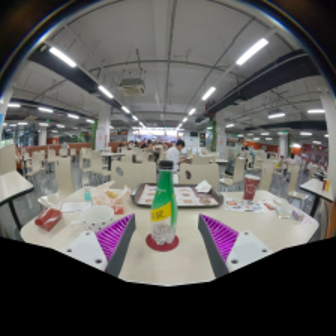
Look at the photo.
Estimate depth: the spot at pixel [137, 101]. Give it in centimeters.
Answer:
579.5 cm.
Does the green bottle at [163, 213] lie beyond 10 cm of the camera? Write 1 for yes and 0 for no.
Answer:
1
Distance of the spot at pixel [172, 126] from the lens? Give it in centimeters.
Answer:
743.7 cm.
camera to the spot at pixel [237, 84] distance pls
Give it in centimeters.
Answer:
343.2 cm.
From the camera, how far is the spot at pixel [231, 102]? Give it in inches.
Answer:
167.6 in.
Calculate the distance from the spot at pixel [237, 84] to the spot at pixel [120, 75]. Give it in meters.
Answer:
4.164 m.
